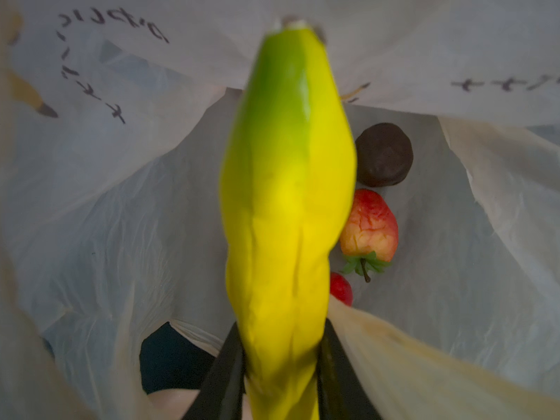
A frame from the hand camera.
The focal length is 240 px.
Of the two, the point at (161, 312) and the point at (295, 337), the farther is the point at (161, 312).
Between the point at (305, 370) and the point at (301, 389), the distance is 0.3 inches.
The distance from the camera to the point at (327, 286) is 3.0 inches.
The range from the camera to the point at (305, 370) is 3.0 inches.
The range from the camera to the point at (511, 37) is 2.4 inches.
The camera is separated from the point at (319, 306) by 2.9 inches.
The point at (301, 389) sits 3.1 inches from the camera.
